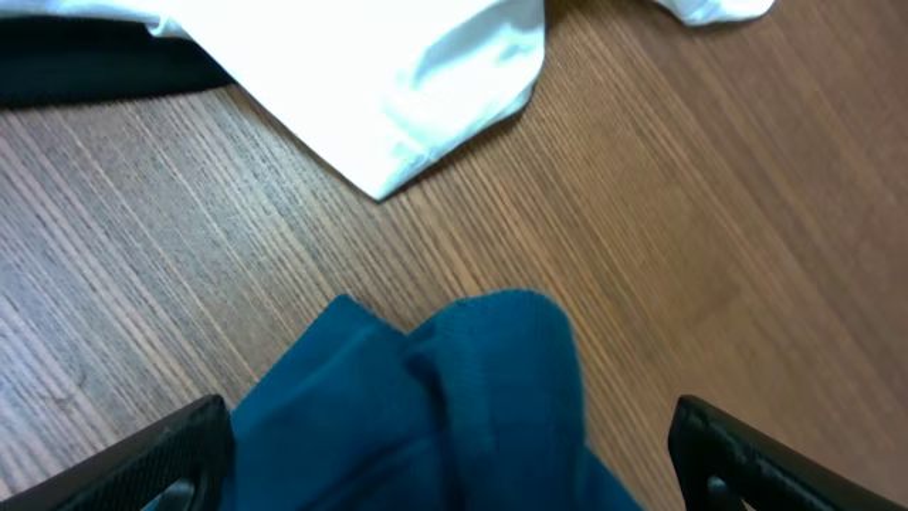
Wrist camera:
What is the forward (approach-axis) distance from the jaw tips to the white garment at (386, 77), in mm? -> 70 millimetres
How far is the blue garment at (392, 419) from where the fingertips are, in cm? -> 5 centimetres
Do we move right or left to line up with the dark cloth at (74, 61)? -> Left
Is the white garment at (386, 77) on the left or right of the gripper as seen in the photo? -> Left
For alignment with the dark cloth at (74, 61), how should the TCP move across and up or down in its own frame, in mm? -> 106 millimetres left; 65 millimetres up
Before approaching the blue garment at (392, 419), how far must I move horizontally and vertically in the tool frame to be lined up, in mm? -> 18 millimetres left; 32 millimetres down
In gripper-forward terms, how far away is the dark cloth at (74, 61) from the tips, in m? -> 0.07 metres
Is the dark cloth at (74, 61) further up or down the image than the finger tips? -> Up
